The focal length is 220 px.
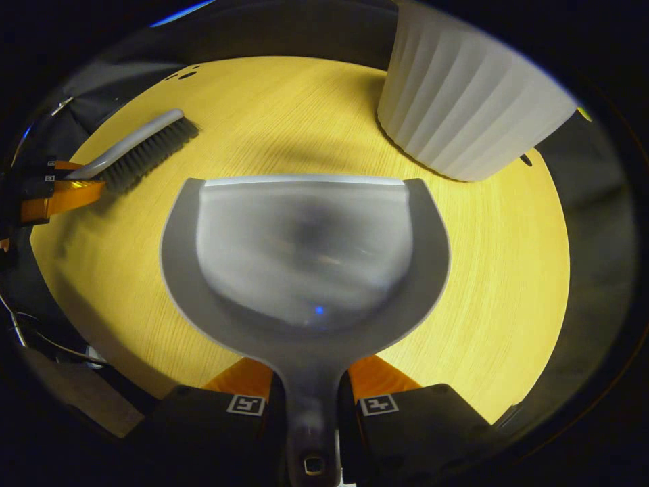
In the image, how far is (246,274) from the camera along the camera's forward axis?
15.2 cm

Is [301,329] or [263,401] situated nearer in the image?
[263,401]

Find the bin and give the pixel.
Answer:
(470, 109)

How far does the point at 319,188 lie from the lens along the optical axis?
0.169 m

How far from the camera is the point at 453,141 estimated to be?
0.141m

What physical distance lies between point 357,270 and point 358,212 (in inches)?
2.08

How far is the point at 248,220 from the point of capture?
0.533 feet

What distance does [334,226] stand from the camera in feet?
0.547

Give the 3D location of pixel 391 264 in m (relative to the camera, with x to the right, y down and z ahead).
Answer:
(0.052, 0.018, 0.163)

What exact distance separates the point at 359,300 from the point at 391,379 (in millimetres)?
75

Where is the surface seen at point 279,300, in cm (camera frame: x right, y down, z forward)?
(-3.2, 4.7, 14.8)

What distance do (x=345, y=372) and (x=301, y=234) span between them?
0.371 ft

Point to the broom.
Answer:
[145, 149]

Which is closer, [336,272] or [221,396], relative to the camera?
[221,396]

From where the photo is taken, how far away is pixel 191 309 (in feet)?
0.358

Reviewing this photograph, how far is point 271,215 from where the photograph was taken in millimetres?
165

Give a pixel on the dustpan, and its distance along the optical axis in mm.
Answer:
(307, 251), 161 mm

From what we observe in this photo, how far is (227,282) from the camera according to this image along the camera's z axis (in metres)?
0.148

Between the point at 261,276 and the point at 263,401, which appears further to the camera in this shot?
the point at 261,276

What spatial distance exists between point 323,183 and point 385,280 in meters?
0.098
